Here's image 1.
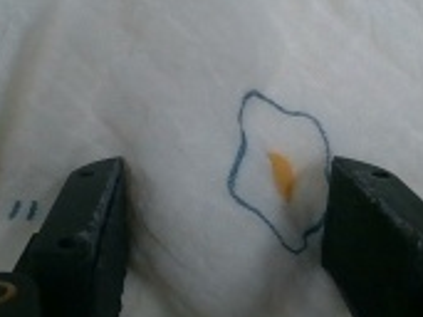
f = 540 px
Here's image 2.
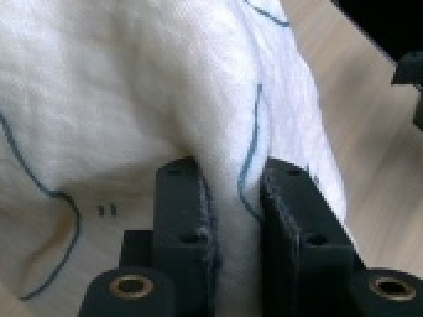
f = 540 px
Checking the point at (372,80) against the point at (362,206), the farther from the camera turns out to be the point at (372,80).
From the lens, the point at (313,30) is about 426mm away.
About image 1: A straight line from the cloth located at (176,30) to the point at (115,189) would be 30mm long.
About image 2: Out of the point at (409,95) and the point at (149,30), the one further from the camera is the point at (409,95).
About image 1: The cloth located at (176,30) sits 93mm from the camera.
